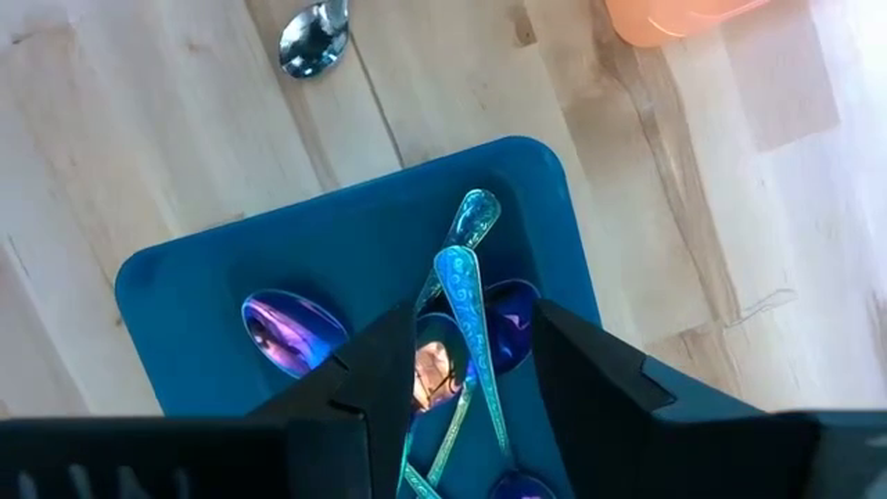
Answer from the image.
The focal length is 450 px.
In a horizontally flipped copy of this photo, is the silver spoon at column 315, row 32 to the right or left of the pale-handled spoon at column 458, row 269?
Answer: right
An instruction says 'move ___ from the pale-handled spoon at column 458, row 269 to reach the silver spoon at column 315, row 32' in the camera's view. Which word would make it wrong, left or right?
Answer: right
